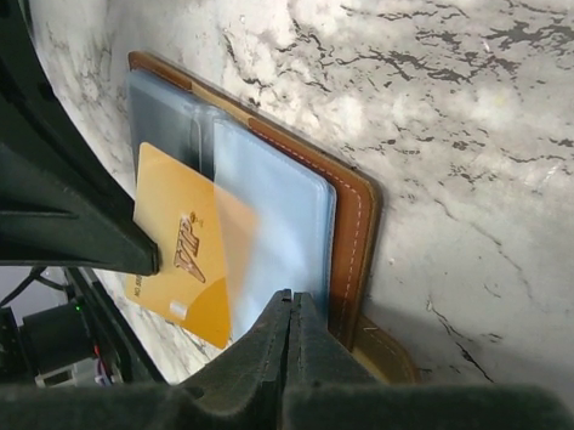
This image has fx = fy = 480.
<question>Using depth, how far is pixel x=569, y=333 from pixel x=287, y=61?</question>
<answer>approx. 0.102 m</answer>
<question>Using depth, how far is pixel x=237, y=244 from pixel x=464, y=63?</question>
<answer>approx. 0.106 m</answer>
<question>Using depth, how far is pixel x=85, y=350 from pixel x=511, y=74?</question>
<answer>approx. 0.507 m</answer>
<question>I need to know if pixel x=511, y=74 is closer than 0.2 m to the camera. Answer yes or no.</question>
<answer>yes</answer>
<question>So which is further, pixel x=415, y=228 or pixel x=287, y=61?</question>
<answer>pixel x=287, y=61</answer>
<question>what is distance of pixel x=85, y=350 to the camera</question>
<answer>approx. 0.495 m</answer>
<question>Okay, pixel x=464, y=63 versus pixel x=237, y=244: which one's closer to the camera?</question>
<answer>pixel x=464, y=63</answer>
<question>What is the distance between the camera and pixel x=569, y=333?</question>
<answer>approx. 0.086 m</answer>
